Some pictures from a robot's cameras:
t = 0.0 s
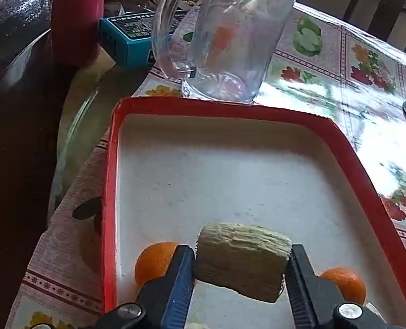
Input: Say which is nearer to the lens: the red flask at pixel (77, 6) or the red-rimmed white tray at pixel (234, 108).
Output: red-rimmed white tray
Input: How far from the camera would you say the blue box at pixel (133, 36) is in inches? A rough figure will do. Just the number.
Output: 12
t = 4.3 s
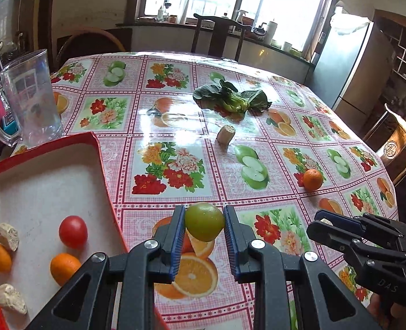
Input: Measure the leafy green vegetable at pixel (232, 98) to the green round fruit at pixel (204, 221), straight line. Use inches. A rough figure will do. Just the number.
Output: 12
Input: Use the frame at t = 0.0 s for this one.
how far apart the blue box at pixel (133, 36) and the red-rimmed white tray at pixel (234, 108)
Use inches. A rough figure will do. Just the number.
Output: 6
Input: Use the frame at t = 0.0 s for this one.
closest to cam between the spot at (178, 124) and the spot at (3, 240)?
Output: spot at (3, 240)
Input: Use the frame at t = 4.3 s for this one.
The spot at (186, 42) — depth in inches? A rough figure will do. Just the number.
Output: 48
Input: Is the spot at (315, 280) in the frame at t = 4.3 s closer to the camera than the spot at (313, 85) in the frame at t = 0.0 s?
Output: yes
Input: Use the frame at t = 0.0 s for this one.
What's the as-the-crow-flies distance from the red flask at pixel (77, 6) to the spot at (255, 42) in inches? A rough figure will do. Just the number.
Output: 9
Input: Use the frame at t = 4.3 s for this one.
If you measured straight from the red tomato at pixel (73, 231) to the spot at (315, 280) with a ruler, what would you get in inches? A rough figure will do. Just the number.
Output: 7
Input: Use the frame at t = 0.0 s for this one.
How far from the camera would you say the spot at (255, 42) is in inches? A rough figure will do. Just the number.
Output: 10
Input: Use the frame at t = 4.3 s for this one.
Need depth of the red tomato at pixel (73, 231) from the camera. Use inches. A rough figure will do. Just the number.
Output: 5
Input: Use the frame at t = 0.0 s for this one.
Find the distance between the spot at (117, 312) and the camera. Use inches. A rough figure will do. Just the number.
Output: 3
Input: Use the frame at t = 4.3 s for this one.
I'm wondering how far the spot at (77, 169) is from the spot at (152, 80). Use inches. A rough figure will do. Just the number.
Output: 10
